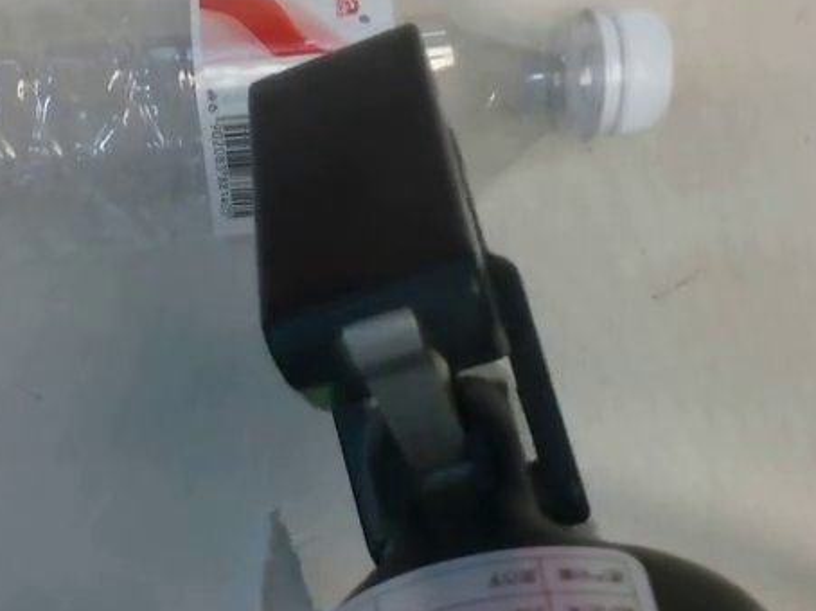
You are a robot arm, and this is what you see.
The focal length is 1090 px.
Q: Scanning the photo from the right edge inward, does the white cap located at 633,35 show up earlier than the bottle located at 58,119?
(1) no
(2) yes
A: (2) yes
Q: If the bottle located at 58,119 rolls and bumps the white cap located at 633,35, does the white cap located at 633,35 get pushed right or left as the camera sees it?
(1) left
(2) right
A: (2) right
